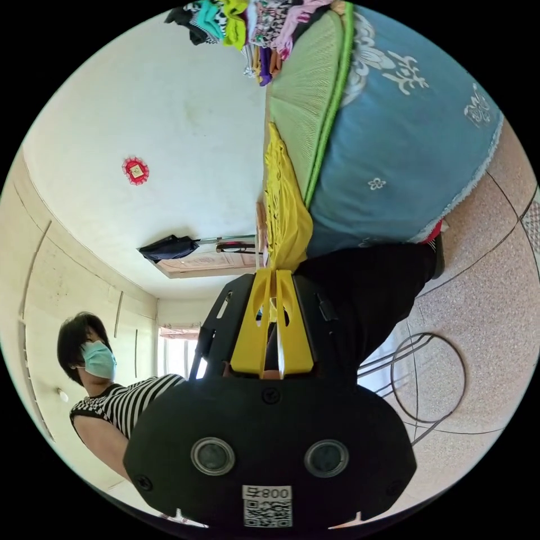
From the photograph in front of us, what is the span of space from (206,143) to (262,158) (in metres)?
0.542

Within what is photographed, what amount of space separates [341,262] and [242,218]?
6.016 ft

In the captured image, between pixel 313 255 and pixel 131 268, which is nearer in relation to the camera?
pixel 313 255

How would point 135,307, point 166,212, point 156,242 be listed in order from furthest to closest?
point 135,307, point 156,242, point 166,212

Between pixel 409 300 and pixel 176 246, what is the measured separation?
253.3 centimetres

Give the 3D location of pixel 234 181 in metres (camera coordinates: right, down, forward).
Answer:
(-0.403, -0.979, 1.466)

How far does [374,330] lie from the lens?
31.8 cm

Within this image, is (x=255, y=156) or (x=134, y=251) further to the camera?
(x=134, y=251)

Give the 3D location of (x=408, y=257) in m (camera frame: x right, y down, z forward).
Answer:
(0.419, -0.053, 0.376)

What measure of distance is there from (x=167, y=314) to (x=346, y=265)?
499.4 centimetres

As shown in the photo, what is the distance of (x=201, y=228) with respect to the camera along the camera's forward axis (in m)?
2.027

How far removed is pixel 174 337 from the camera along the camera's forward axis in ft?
12.114

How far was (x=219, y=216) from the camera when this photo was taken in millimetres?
1880

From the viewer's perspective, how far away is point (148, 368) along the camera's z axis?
10.383ft

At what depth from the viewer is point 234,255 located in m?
2.783

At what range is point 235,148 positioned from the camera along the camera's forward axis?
1.128 meters

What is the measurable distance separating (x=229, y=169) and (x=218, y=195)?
1.183 feet

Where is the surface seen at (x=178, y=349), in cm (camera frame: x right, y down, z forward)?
(-276.9, 218.8, 386.7)

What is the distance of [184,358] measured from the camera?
12.443ft

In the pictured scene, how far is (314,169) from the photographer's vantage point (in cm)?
23.2

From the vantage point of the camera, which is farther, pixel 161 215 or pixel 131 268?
pixel 131 268

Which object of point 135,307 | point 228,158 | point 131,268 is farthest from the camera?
point 135,307

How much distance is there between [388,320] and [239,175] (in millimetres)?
1683
